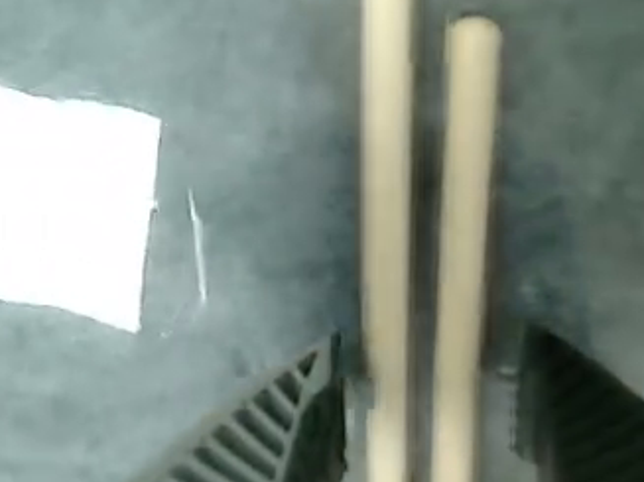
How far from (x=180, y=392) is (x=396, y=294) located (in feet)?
0.109

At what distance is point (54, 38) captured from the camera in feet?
0.345

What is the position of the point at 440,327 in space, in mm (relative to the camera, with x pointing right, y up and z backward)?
(16, -11, -117)

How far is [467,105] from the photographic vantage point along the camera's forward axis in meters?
0.103

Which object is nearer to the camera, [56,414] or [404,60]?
[404,60]

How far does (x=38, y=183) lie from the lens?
0.369 feet

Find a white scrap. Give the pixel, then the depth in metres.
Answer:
[6, 195], 0.113 metres

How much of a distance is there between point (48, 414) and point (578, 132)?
0.080m

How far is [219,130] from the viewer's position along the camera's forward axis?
0.109 metres

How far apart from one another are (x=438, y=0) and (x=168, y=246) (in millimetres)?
45

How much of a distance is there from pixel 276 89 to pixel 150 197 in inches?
0.83

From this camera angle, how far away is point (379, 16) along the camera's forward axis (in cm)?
10.0

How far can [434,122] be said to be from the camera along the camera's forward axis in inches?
4.21

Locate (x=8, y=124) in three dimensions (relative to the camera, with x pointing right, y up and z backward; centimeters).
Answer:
(-3.7, 1.4, -11.0)

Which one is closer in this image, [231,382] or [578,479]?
[578,479]

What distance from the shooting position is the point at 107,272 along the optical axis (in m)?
0.117

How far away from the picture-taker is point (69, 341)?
121mm
